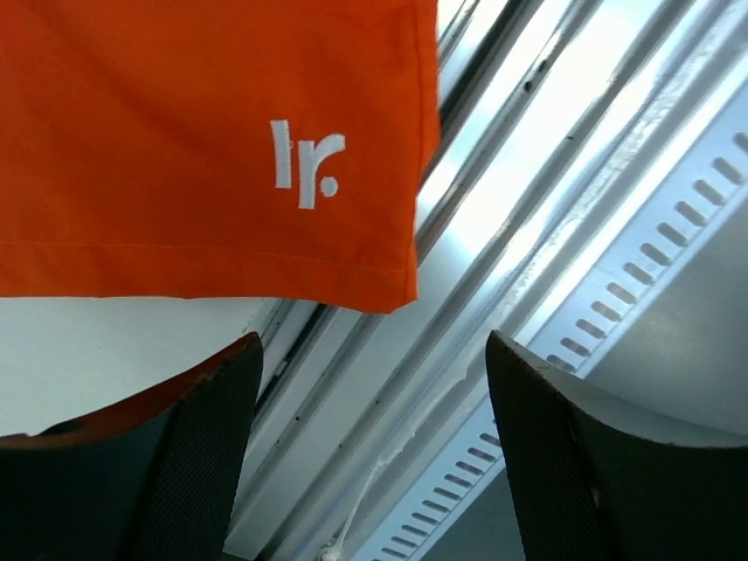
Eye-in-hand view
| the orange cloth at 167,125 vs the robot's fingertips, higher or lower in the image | Higher. |
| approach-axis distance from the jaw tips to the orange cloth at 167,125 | 70 mm. |
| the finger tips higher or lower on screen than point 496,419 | Higher. |
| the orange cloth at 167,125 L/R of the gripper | Left. |
